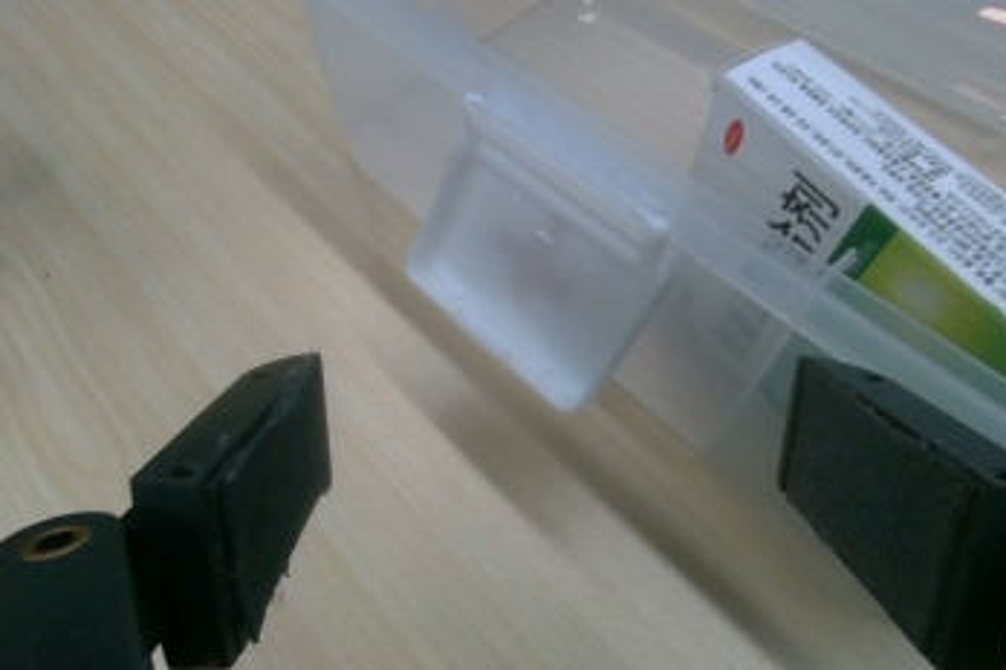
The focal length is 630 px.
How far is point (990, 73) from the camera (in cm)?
29.2
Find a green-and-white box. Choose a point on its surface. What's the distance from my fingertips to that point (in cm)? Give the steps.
Where the fingertips would meet: pixel (545, 382), depth ≈ 11.2 cm
Green-and-white box: pixel (851, 183), depth ≈ 13.8 cm
Forward = object depth - fingertip depth = 13.8 - 11.2 = 2.6 cm
Right of the fingertips ≈ 7.0 cm
Down from the fingertips ≈ -4.3 cm
Straight-line distance = √(forward² + right² + down²) = √(2.6² + 7.0² + (-4.3)²) = 8.6 cm
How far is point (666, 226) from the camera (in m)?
0.132
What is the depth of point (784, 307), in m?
0.127
